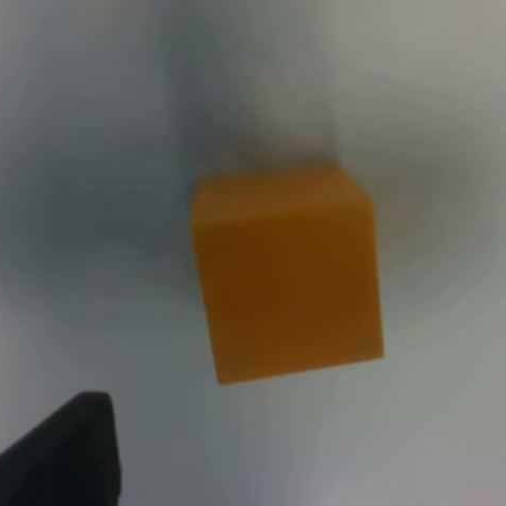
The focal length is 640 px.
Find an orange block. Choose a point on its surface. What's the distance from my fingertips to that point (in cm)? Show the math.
Where the fingertips would meet: pixel (329, 413), depth ≈ 12.4 cm
Orange block: pixel (286, 245), depth ≈ 13.5 cm
Ahead = object depth − fingertip depth = 13.5 − 12.4 = 1.1 cm
Right of the fingertips ≈ -0.9 cm
Down from the fingertips ≈ -3.3 cm
Total distance = √(ahead² + right² + down²) = √(1.1² + (-0.9)² + (-3.3)²) = 3.6 cm
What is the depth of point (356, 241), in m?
0.137
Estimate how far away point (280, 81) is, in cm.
16.0
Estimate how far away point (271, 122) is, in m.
0.164
